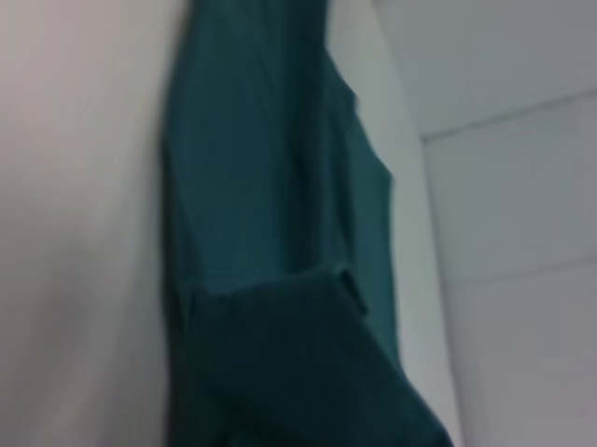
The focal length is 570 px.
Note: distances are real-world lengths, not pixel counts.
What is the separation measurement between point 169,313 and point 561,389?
35.45 inches

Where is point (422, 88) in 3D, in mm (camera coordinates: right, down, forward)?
(281, -302, 1237)

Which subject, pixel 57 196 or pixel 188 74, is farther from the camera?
pixel 188 74

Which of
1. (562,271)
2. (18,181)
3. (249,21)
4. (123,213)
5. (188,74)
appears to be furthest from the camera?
(562,271)

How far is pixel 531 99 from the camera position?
1247 mm

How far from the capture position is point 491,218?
1.19 metres

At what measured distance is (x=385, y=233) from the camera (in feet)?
2.36

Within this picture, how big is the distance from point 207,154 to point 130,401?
0.14m

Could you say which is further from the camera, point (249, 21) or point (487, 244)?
point (487, 244)

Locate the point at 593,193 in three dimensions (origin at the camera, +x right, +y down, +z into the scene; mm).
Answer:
(586, -67, 1117)

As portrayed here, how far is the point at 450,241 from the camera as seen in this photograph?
1.20 m

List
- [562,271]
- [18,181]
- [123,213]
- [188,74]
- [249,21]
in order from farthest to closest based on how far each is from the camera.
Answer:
1. [562,271]
2. [249,21]
3. [188,74]
4. [123,213]
5. [18,181]

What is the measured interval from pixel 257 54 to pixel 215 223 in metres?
0.18

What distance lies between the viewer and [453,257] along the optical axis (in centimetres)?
117.6

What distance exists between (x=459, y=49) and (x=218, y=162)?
966 millimetres

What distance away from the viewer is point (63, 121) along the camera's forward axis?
21.5 centimetres

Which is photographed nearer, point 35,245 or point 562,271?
point 35,245

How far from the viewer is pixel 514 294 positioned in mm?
1082

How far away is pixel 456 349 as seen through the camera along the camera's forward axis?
106.9 cm

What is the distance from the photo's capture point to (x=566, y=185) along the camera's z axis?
115.0cm

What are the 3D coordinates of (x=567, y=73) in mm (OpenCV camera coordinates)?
(568, -320, 1186)

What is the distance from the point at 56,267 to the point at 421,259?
0.84 m

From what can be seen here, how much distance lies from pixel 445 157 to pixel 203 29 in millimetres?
1048
